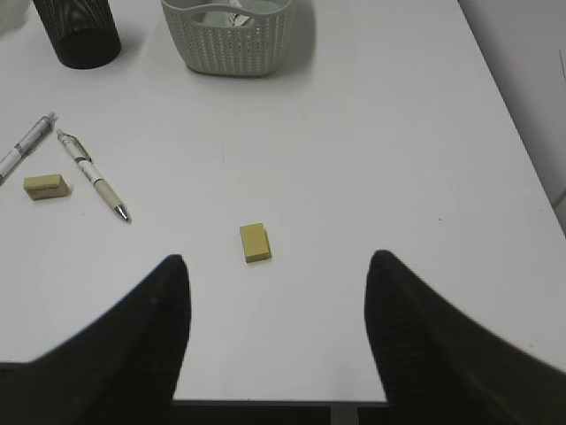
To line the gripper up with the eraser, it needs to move 1.8 centimeters left.
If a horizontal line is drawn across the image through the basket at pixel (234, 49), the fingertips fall below it.
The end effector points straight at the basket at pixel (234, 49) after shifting 4.3 centimeters left and 2.1 centimeters up.
